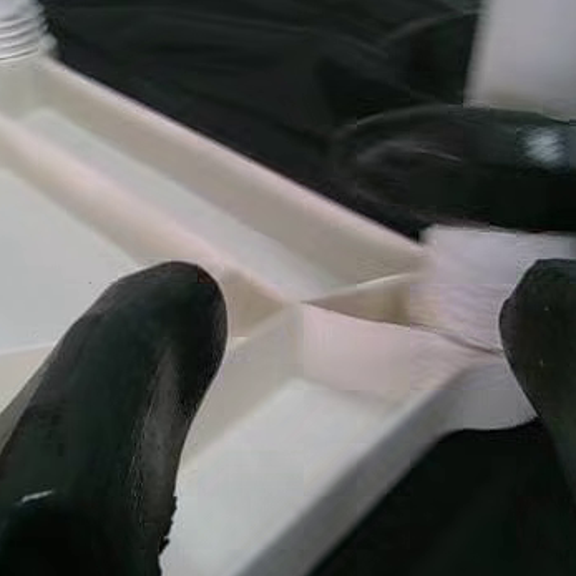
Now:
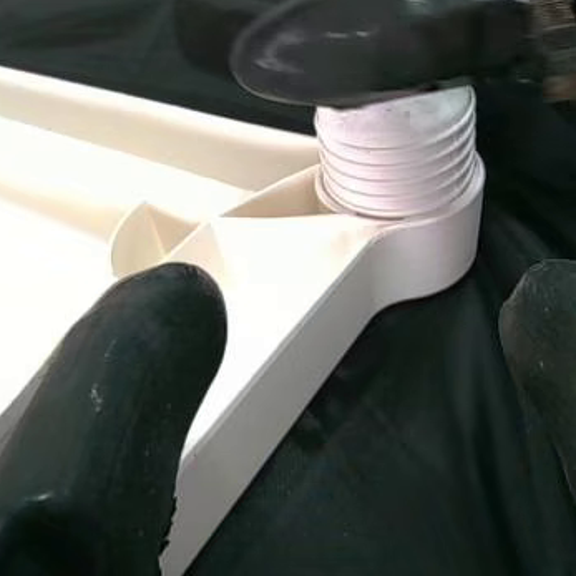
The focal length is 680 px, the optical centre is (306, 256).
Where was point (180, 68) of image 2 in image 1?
[287, 129]
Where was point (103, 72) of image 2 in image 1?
[209, 114]
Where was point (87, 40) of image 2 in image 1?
[197, 78]
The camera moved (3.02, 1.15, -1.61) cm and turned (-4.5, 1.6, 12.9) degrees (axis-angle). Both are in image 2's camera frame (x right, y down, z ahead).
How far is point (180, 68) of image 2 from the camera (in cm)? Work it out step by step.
Same point in image 1: (287, 129)
Lens distortion: small
Corrected for the turn = (287, 129) rotated by (4.5, -1.6, -12.9) degrees = (233, 83)
Shift in x = 233 - 180 = 53 px
Pixels from centre = 233 - 306 = -73 px
Depth = (focal length * move right - pixels from centre * move ahead) / shift = (680 * 3.02 - (-73) * (-1.61)) / 53 = (2053.6 - 117.53) / 53 = 1936.07 / 53 = 36.5 cm
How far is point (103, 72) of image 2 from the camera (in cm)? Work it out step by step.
Same point in image 1: (209, 114)
Lens distortion: small
Corrected for the turn = (209, 114) rotated by (4.5, -1.6, -12.9) degrees = (152, 85)
Shift in x = 152 - 103 = 49 px
Pixels from centre = 152 - 306 = -154 px
Depth = (focal length * move right - pixels from centre * move ahead) / shift = (680 * 3.02 - (-154) * (-1.61)) / 49 = (2053.6 - 247.94) / 49 = 1805.66 / 49 = 36.9 cm
